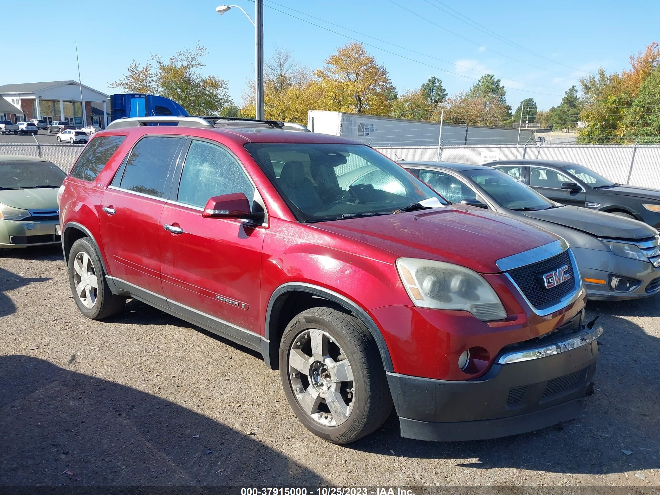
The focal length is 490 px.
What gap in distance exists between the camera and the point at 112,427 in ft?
10.4

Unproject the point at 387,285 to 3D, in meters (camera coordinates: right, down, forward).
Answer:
(0.31, 0.20, 2.61)

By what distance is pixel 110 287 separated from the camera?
4689mm

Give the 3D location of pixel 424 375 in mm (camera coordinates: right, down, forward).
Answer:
(488, 664, 2523)

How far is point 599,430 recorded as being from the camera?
3.20 metres

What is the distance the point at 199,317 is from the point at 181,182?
3.55ft

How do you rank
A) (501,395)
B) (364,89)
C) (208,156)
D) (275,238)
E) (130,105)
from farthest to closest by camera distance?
1. (364,89)
2. (130,105)
3. (208,156)
4. (275,238)
5. (501,395)

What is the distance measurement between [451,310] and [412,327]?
219mm

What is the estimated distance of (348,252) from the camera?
9.14ft

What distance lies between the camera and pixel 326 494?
8.45 ft

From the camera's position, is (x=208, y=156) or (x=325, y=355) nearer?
(x=325, y=355)

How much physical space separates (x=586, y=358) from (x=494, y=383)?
28.8 inches

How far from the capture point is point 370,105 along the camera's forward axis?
46.5 meters

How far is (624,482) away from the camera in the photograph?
8.87 feet

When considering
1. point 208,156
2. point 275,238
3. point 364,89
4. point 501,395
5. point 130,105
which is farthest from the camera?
point 364,89

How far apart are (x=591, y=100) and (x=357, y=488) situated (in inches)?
2030

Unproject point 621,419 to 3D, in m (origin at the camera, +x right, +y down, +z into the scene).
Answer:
(2.00, 1.18, 3.35)

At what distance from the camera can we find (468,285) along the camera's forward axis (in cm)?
259

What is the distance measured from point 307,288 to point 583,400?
1.80m

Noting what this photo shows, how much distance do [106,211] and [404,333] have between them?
3.23 meters

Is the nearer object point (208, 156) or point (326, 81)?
point (208, 156)

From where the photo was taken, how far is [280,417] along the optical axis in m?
3.33

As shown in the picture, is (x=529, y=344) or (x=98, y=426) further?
(x=98, y=426)
